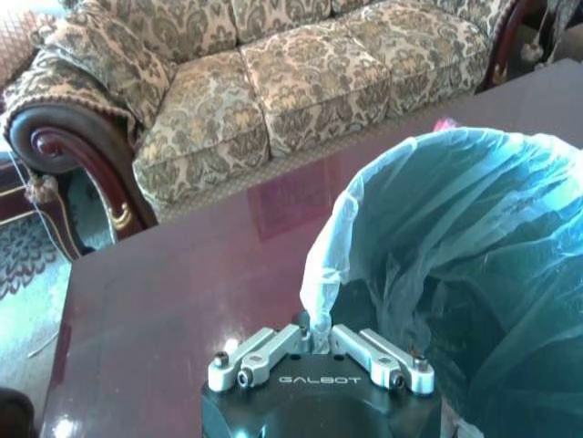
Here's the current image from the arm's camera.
Which one is deeper in the image, the spot at pixel column 331, row 191 or the spot at pixel column 290, row 270?
A) the spot at pixel column 331, row 191 B) the spot at pixel column 290, row 270
A)

What's the distance from my viewpoint to the spot at pixel column 111, row 54?
A) 690 mm B) 1105 mm
B)

What's the camera's distance to the spot at pixel column 24, row 333?
A) 4528 mm B) 2412 mm C) 1285 mm D) 685 mm
C)

